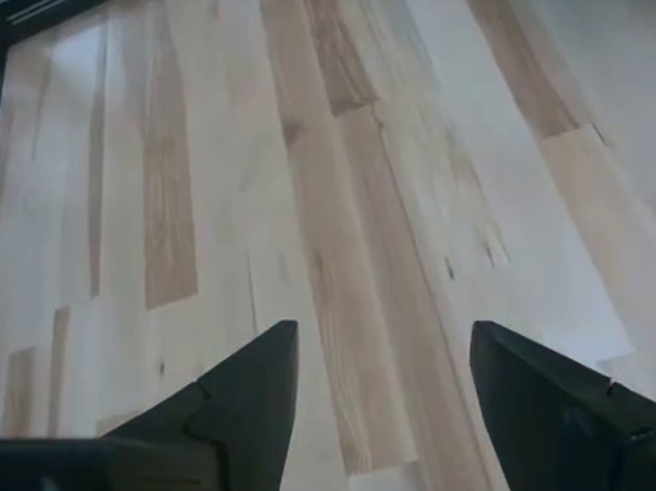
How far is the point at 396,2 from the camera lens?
432mm

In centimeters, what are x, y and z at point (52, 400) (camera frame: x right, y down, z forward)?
(-20.9, 11.8, 37.5)

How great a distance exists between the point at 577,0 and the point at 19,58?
0.59m

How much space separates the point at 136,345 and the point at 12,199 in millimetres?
232

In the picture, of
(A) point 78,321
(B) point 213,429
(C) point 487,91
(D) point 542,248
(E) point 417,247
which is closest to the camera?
(B) point 213,429

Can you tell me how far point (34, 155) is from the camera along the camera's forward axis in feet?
1.65

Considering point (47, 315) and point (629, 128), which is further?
point (47, 315)

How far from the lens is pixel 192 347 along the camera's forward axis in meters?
0.35

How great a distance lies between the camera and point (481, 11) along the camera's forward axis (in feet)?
1.30

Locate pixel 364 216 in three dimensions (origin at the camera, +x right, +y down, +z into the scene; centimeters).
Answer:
(2.6, -2.0, 35.5)

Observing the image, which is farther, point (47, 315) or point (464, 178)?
point (47, 315)

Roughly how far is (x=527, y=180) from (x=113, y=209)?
0.34m

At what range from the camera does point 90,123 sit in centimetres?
49.6

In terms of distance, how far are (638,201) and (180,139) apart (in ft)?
1.18

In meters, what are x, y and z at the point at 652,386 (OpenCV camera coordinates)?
(0.173, 0.075, 0.256)

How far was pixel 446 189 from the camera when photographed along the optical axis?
0.34 metres

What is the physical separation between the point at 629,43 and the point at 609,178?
0.11 meters

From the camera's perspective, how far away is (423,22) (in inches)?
16.23

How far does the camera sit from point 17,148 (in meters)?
0.52

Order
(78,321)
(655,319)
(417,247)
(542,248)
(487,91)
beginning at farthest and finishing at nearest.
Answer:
(78,321) > (487,91) > (417,247) > (542,248) > (655,319)

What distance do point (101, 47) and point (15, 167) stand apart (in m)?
0.16

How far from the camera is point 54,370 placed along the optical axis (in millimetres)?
387

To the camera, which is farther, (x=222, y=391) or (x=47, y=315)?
(x=47, y=315)
